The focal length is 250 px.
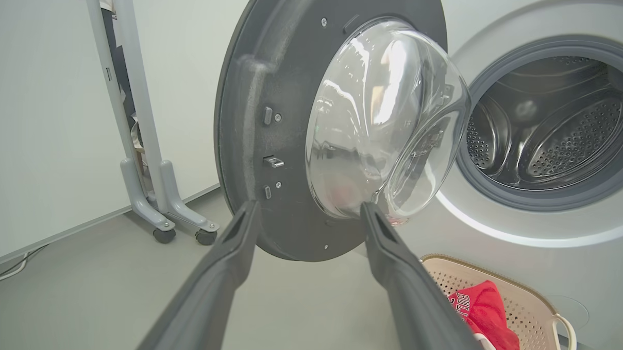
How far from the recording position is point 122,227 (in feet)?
2.570

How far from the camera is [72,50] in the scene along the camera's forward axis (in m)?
0.570

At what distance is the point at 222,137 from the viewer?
0.226 metres

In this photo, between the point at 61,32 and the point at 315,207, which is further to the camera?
the point at 61,32

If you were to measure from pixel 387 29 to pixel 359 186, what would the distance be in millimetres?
181

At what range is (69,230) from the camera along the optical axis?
66.5 centimetres

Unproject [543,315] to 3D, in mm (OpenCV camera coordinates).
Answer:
(460, 280, 476)

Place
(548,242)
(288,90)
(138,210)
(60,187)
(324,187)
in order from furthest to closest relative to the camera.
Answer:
(138,210) → (60,187) → (548,242) → (324,187) → (288,90)

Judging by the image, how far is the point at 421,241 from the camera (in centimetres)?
63.6

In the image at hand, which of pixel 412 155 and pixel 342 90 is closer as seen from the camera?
pixel 342 90

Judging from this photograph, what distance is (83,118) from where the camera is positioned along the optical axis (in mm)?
631

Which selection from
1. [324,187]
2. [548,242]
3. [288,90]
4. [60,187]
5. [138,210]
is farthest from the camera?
[138,210]

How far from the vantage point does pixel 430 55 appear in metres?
0.287

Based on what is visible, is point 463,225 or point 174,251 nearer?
point 463,225

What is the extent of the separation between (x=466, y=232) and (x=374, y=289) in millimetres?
263

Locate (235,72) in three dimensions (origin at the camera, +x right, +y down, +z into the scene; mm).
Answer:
(-64, -85, 206)

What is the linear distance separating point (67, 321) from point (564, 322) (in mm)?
987

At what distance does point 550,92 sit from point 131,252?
1.222m

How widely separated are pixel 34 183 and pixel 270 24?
0.746 meters

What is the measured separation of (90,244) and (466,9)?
1085mm

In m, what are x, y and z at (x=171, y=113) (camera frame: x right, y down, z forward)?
(-0.419, -0.184, 0.742)

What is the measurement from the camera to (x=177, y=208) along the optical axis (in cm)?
80.9

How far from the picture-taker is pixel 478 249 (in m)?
0.561
